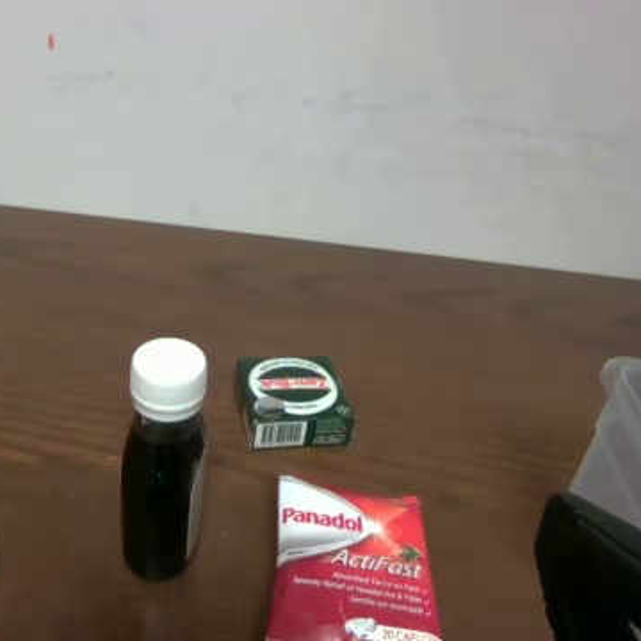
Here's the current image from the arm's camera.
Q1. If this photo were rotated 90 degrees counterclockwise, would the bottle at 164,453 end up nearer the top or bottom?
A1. bottom

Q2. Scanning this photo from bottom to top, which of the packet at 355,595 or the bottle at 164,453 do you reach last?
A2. the bottle

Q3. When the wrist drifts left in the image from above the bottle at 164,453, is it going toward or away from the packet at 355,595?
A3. away from

